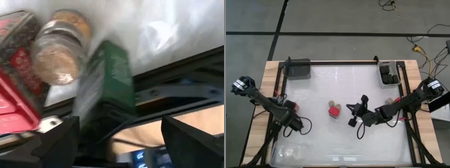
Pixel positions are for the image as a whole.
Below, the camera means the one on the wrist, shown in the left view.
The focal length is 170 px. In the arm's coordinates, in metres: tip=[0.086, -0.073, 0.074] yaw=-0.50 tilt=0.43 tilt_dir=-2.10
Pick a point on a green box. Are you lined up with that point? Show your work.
Green box: at (109, 76)
Going straight down, the gripper lands at: (117, 57)
Error right in the image: about -0.007 m
Error up in the image: about 0.015 m (measured parallel to the ground, though from here the point appears below the landing spot)
Image right, in the arm's axes = (cos(yaw), sin(yaw)) = (cos(-0.50), sin(-0.50)) = (0.878, -0.479)
Image up, in the arm's axes = (-sin(yaw), cos(yaw)) = (0.479, 0.878)
Move = error right * image right + error up * image up = -0.007 * (0.878, -0.479) + 0.015 * (0.479, 0.878) = (0.001, 0.017) m
New position = tip + move = (0.086, -0.073) + (0.001, 0.017) = (0.087, -0.056) m
Length of the move = sqrt(0.001^2 + 0.017^2) = 0.017 m
Lined up (within 0.02 m)? 0.017 < 0.02, so yes
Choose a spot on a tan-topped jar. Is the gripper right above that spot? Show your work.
Tan-topped jar: at (61, 51)
Going straight down, the gripper lands at: (117, 57)
Error right in the image: about -0.038 m
Error up in the image: about 0.037 m
Image right, in the arm's axes = (cos(yaw), sin(yaw)) = (cos(-0.50), sin(-0.50)) = (0.878, -0.479)
Image up, in the arm's axes = (-sin(yaw), cos(yaw)) = (0.479, 0.878)
Move = error right * image right + error up * image up = -0.038 * (0.878, -0.479) + 0.037 * (0.479, 0.878) = (-0.016, 0.051) m
New position = tip + move = (0.086, -0.073) + (-0.016, 0.051) = (0.070, -0.022) m
Length of the move = sqrt((-0.016)^2 + 0.051^2) = 0.053 m
Lined up (within 0.02 m)? 0.053 >= 0.02, so no
